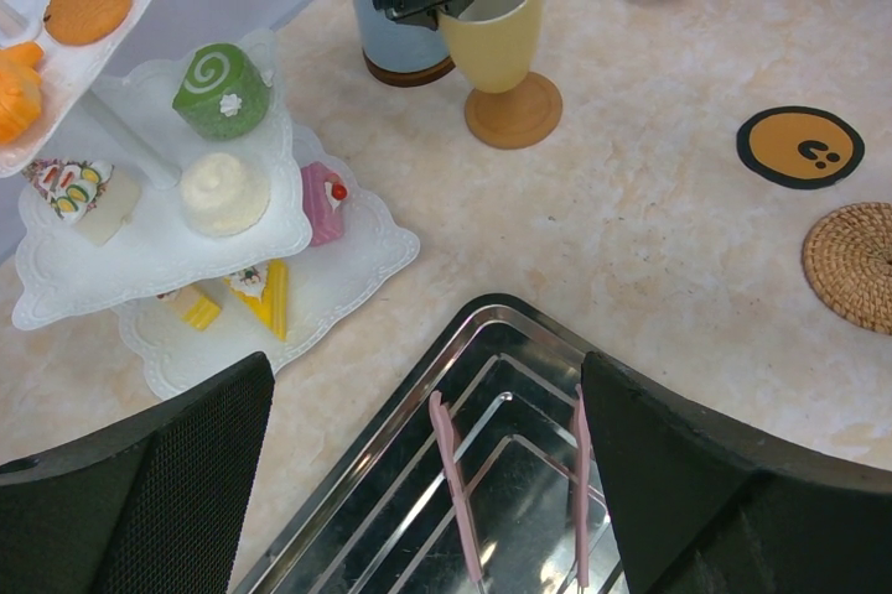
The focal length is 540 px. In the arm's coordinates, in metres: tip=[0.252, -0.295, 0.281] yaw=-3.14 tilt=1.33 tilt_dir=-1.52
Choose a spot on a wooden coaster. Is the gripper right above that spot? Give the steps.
Wooden coaster: pixel (875, 241)
Spot straight below the gripper: (494, 483)
Error right in the picture: about 0.293 m
Error up in the picture: about 0.163 m
Picture right, in the arm's axes = (cos(yaw), sin(yaw)) = (cos(-3.14), sin(-3.14)) = (-1.000, -0.002)
Picture up, in the arm's axes = (-sin(yaw), cos(yaw)) = (0.002, -1.000)
Move = error right * picture right + error up * picture up = 0.293 * (-1.000, -0.002) + 0.163 * (0.002, -1.000) = (-0.293, -0.164) m
Goal = tip + move = (0.252, -0.295) + (-0.293, -0.164) = (-0.041, -0.459) m
Length of the move = sqrt((-0.293)^2 + (-0.164)^2) = 0.336 m
Lined up (within 0.02 m)? 0.336 >= 0.02, so no
